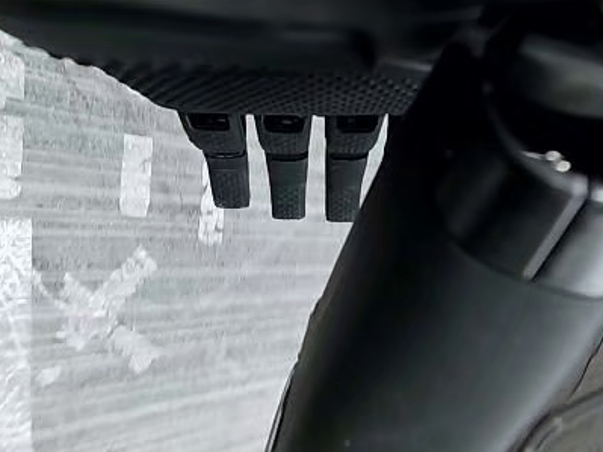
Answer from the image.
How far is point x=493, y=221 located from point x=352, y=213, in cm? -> about 13.1 cm
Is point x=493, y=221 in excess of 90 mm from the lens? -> no
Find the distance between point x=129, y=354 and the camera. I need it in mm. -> about 633 mm
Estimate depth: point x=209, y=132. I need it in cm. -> about 12.9 cm
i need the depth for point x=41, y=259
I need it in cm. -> about 57.3 cm
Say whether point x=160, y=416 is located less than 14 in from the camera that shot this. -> no
